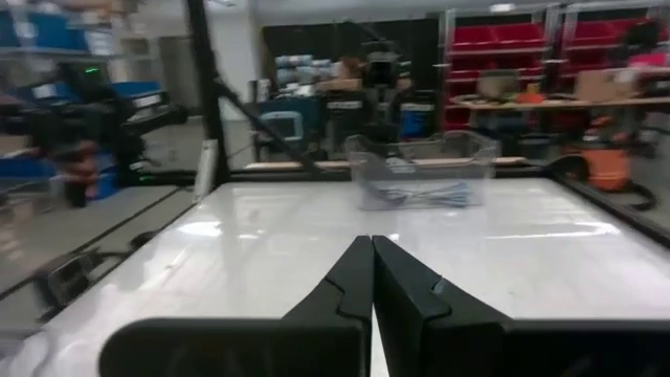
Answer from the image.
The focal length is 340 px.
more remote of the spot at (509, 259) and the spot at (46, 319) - The spot at (509, 259).
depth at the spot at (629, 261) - 41.0 cm.
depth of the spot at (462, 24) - 427.8 cm.
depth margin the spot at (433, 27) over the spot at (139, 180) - 364.3 cm.
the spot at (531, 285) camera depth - 37.5 cm.
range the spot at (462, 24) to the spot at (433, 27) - 36.1 cm.
